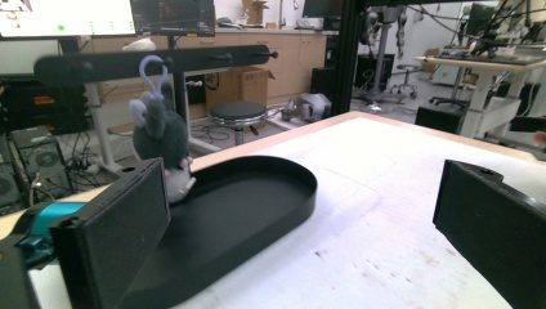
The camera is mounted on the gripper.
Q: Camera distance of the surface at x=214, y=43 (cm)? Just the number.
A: 263.1
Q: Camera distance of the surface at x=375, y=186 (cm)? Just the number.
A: 42.5
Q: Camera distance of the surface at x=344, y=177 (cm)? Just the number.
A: 44.8
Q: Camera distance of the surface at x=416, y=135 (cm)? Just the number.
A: 63.8
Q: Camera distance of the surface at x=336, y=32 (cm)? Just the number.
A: 358.9
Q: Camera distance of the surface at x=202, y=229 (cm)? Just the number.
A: 32.2
